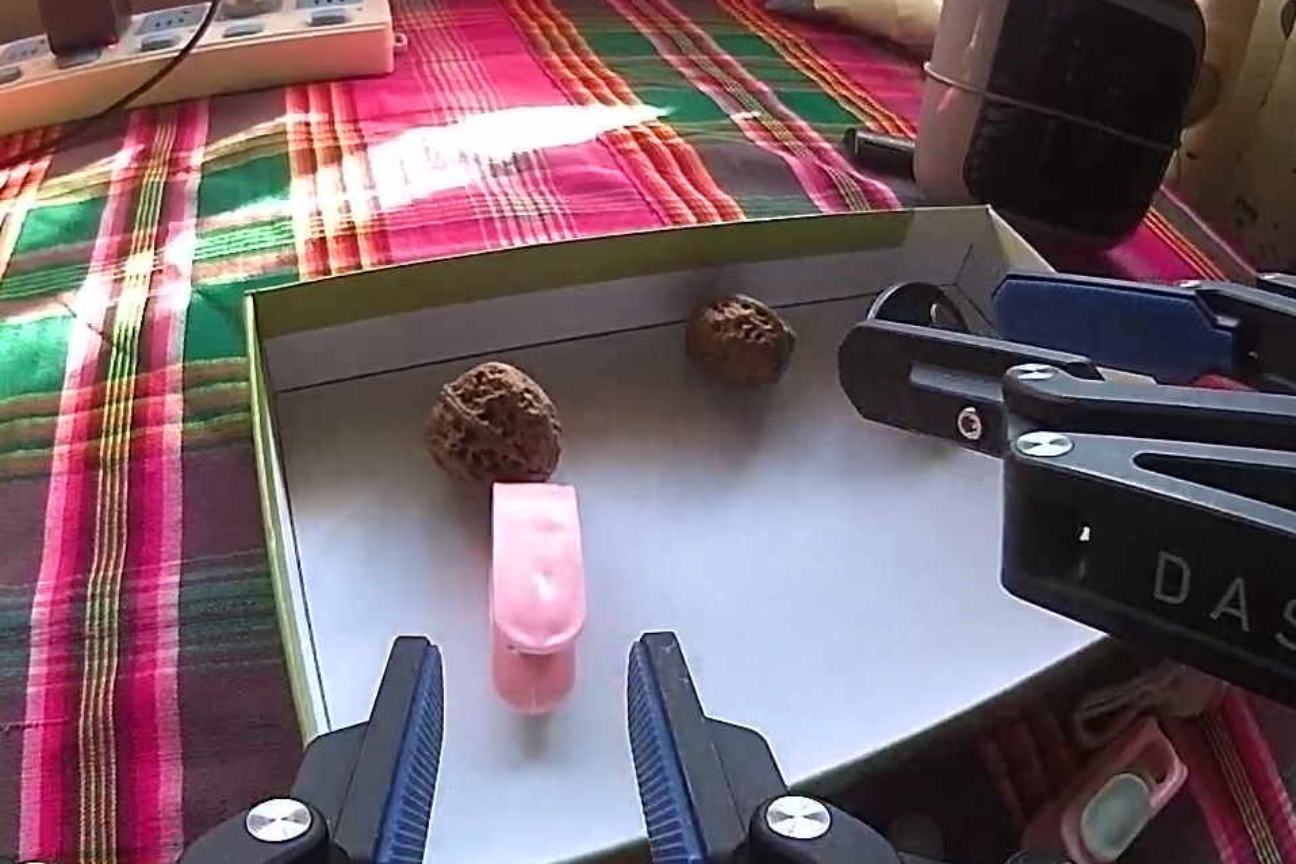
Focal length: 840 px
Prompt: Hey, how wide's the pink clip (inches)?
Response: 0.7 inches.

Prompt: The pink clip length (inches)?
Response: 1.9 inches.

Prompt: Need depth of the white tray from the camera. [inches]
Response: 7.4 inches.

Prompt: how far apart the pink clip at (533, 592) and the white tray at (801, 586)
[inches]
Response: 2.8 inches.

